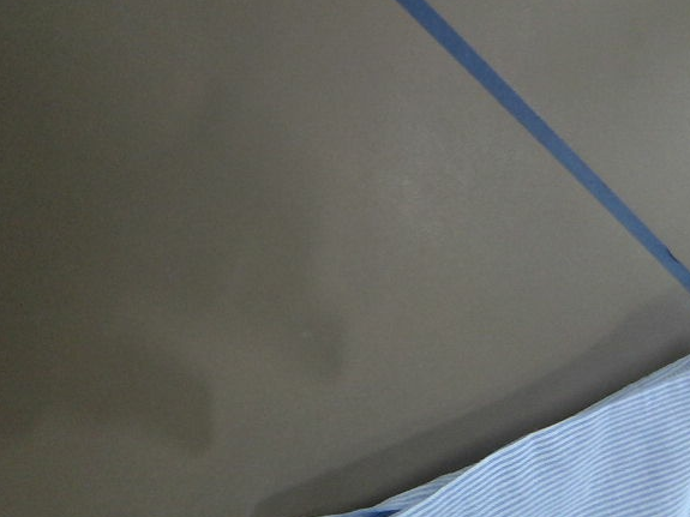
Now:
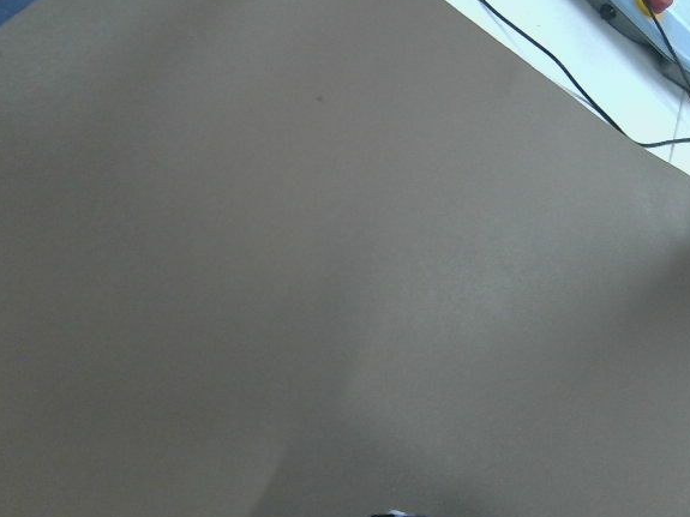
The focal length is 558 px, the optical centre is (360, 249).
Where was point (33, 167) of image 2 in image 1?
out of view
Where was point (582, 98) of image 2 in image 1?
out of view
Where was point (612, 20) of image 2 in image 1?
out of view
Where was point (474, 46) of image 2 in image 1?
out of view
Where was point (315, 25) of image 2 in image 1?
out of view
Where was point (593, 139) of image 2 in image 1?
out of view
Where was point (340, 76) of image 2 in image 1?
out of view
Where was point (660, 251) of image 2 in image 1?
out of view
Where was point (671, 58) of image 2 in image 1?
out of view
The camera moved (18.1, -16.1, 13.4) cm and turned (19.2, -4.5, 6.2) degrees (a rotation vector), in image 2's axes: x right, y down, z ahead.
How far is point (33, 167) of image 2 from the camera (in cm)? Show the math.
Same point in image 1: out of view, so can't triangulate
Depth ≈ 20.0 cm
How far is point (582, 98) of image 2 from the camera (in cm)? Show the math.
Same point in image 1: out of view, so can't triangulate
Depth ≈ 52.3 cm
